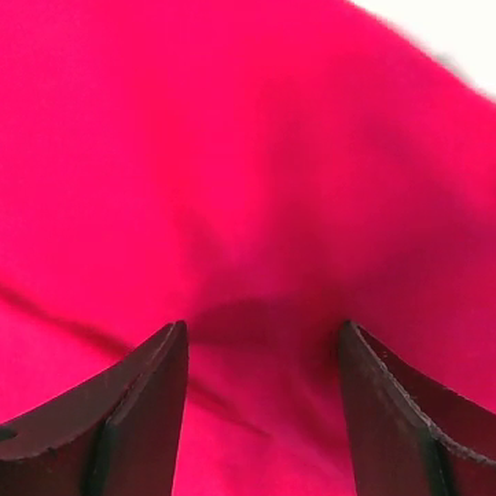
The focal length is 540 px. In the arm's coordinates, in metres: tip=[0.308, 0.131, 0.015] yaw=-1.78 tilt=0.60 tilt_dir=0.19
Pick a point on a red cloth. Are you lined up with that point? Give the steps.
Red cloth: pixel (92, 139)
Going straight down, the gripper lands at: (264, 333)
Offset right in the image ≈ -0.046 m
Offset up in the image ≈ 0.052 m
Image right, in the arm's axes = (cos(yaw), sin(yaw)) = (cos(-1.78), sin(-1.78)) = (-0.208, -0.978)
Image up, in the arm's axes = (-sin(yaw), cos(yaw)) = (0.978, -0.208)
Move = offset right · image right + offset up · image up = -0.046 · (-0.208, -0.978) + 0.052 · (0.978, -0.208) = (0.060, 0.034) m
New position = tip + move = (0.308, 0.131) + (0.060, 0.034) = (0.368, 0.165) m
Distance to move = √(0.060² + 0.034²) = 0.069 m
Lined up (within 0.02 m)? 0.069 ≥ 0.02, so no
